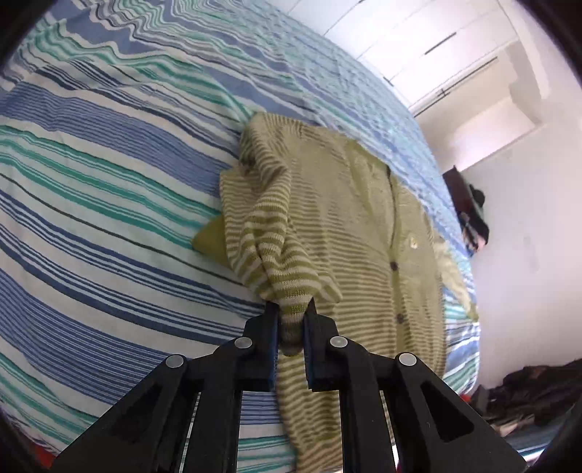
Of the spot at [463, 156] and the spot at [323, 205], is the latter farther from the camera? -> nope
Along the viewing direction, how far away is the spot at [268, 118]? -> 11.0 inches
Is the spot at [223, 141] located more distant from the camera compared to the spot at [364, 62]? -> nope
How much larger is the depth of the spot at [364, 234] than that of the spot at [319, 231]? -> 2.1 inches
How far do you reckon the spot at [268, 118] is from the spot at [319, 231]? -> 6.7 inches
